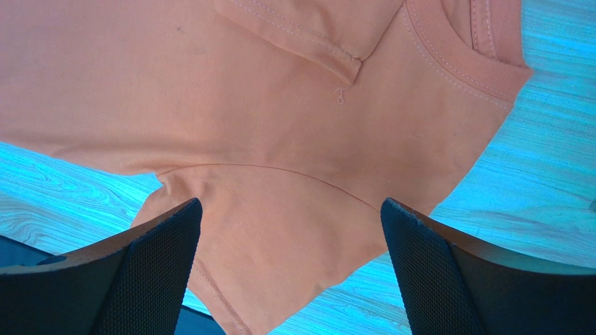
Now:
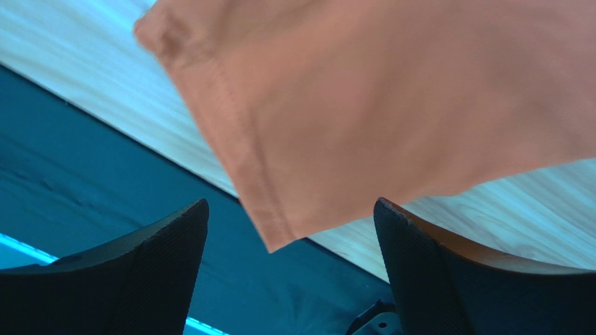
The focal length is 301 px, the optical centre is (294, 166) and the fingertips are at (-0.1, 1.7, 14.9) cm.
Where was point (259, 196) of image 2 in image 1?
[222, 312]
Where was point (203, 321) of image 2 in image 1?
out of view
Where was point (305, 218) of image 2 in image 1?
[257, 322]
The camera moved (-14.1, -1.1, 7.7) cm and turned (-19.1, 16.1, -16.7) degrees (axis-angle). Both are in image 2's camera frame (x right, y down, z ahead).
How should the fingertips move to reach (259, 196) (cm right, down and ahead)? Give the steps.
Same point in image 1: (222, 312)
Lens distortion: small
Corrected for the turn = (222, 312) rotated by (19.1, -16.1, 16.7) degrees = (108, 174)
Disparity in x = 108 - 259 = -151 px
Pixels from centre = 108 - 294 = -186 px
Depth = (focal length * move right - pixels from centre * move ahead) / disparity = (301 * (-14.1) - (-186) * 7.7) / (-151) = (-4244.1 - (-1432.2)) / (-151) = -2811.9 / (-151) = 18.6 cm
Right of the camera = (x - centre x) * depth / focal length = (259 - 294) * 18.6 / 301 = -2.2 cm
Down from the camera = (y - centre y) * depth / focal length = (196 - 166) * 18.6 / 301 = 1.9 cm
Offset = (right, down, depth) - fingertips = (-2.2, 1.9, 18.6) - (-0.1, 1.7, 14.9) = (-2.1, 0.2, 3.7) cm
Would the fingertips close on that exact spot? no
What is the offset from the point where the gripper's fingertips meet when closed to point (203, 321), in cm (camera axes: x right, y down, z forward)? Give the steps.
Same point in image 1: out of view, so can't triangulate
Depth ≈ 24.0 cm
Right of the camera = (x - centre x) * depth / focal length = (203 - 294) * 24.0 / 301 = -7.3 cm
Down from the camera = (y - centre y) * depth / focal length = (321 - 166) * 24.0 / 301 = 12.4 cm
Offset = (right, down, depth) - fingertips = (-7.3, 12.4, 24.0) - (-0.1, 1.7, 14.9) = (-7.2, 10.7, 9.1) cm
Would the fingertips close on that exact spot? no
